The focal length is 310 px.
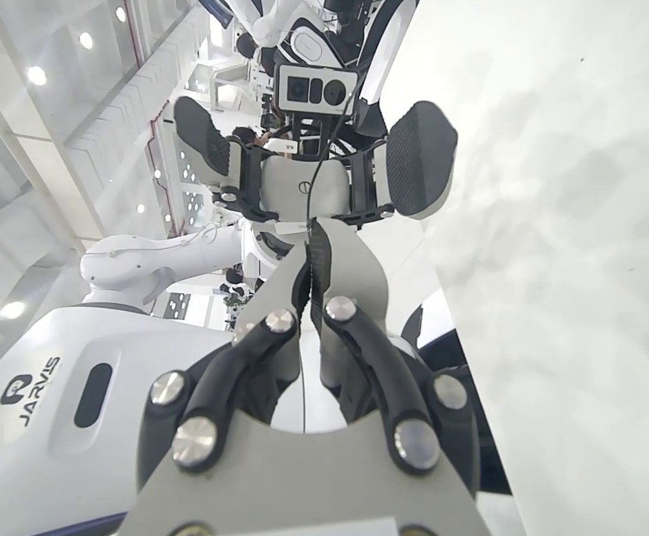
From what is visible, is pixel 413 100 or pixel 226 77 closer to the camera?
pixel 413 100

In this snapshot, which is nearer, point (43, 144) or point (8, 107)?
point (8, 107)

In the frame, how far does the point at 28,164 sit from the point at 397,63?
480.5cm

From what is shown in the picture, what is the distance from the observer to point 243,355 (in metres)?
0.078

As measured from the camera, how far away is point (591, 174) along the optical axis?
178 mm

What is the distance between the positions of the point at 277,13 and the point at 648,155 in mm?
1370

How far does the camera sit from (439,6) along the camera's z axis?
0.350 meters

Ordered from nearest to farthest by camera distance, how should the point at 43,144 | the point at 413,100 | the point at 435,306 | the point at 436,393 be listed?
1. the point at 436,393
2. the point at 413,100
3. the point at 435,306
4. the point at 43,144

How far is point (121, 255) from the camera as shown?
51.8 centimetres

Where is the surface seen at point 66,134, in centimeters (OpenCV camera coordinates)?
(-347.8, -181.3, 362.4)

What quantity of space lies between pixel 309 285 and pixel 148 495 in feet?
0.238

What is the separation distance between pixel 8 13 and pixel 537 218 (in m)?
4.860

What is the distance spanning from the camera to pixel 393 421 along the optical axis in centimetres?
6.4

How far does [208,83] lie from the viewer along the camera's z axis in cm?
515.1

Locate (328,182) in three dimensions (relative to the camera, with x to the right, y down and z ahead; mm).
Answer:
(4, -61, 198)

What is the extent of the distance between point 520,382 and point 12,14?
494.4 cm

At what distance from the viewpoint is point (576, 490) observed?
0.176 m

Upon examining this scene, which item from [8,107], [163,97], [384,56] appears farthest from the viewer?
[163,97]

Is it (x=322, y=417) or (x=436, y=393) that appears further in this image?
(x=322, y=417)

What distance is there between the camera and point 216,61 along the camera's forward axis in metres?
5.075

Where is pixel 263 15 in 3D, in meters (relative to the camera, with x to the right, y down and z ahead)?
(-0.244, -1.032, 1.080)

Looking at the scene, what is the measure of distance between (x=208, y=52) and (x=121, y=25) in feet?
4.717

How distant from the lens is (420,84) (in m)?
0.383
